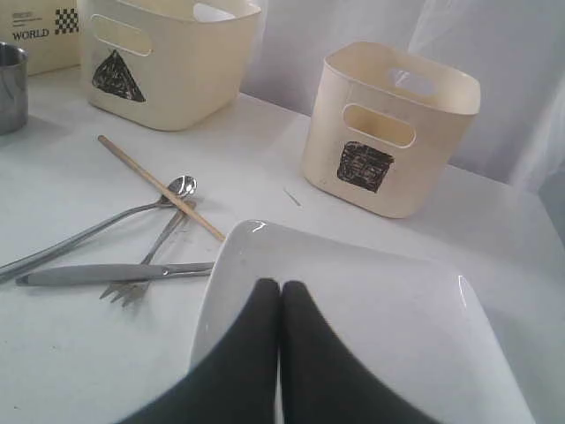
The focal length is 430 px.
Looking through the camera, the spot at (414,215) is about 53 centimetres away.
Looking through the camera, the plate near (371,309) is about 37 centimetres away.
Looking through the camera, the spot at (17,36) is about 53 centimetres away.
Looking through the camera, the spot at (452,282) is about 41 centimetres away.
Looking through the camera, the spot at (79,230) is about 38 centimetres away.
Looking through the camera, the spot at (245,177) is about 52 centimetres away.
